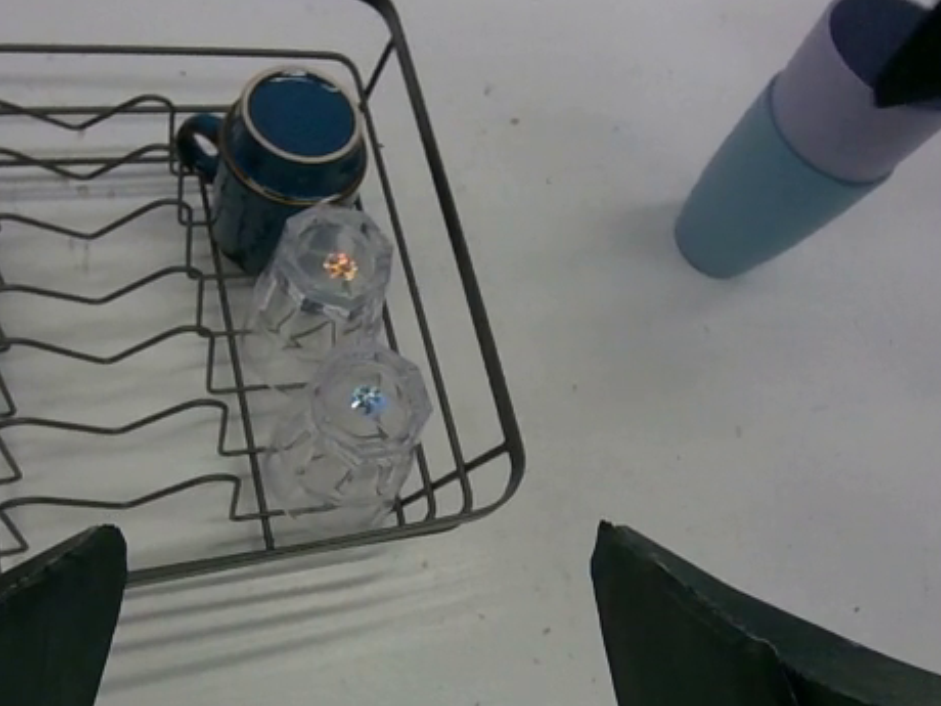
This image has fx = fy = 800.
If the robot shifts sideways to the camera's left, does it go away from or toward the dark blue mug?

toward

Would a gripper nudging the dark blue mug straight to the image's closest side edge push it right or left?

left

